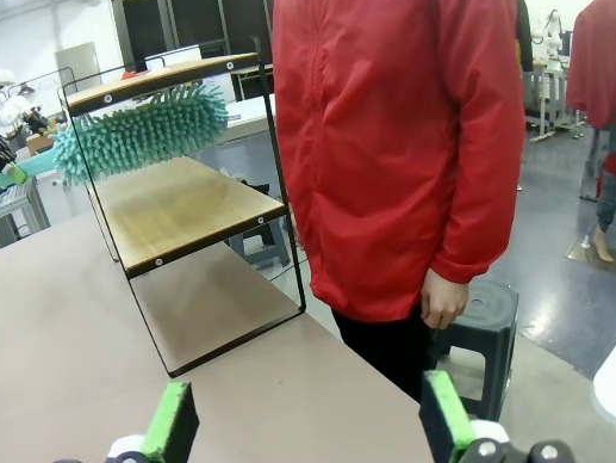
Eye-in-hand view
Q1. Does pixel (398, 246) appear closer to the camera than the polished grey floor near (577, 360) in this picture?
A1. yes

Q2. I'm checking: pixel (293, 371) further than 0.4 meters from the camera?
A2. yes

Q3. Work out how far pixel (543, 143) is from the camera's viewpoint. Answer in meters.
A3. 3.623 meters

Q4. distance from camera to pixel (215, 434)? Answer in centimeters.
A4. 41.1 centimeters

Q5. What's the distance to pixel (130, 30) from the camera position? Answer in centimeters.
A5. 597.9 centimeters

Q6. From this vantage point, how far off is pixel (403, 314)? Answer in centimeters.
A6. 62.8 centimeters

